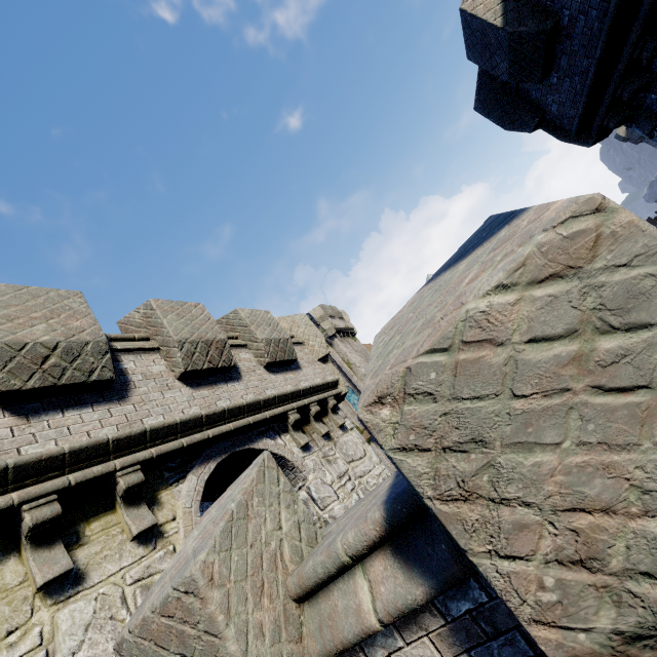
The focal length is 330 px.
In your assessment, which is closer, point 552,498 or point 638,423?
point 638,423

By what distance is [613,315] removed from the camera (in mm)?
1163

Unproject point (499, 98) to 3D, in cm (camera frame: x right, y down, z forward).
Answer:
(443, -597, 851)

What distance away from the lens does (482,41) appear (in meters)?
6.61

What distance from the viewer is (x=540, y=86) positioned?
7355mm

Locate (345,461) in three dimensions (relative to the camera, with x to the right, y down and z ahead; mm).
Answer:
(447, 3506, 8664)

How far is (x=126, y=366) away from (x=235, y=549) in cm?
447

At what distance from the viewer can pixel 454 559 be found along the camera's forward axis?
1825 millimetres

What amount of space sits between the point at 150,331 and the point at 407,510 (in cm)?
630

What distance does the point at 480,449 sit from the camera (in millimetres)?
1361

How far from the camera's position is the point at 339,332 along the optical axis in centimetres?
3778

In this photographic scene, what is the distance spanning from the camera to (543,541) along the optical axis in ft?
4.10

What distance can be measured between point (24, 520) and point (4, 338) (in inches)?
87.6

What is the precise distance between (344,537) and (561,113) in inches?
388

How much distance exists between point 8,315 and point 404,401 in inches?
219

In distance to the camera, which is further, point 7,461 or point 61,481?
point 61,481

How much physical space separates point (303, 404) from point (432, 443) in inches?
290

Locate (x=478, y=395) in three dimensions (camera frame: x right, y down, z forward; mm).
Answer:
(626, 280, 1368)

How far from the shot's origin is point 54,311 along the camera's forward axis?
16.4 ft

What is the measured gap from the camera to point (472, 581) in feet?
6.05

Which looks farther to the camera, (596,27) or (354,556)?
(596,27)

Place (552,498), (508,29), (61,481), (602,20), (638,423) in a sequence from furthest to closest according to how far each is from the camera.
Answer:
(508,29) → (602,20) → (61,481) → (552,498) → (638,423)

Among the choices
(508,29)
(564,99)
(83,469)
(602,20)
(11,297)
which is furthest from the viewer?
(564,99)
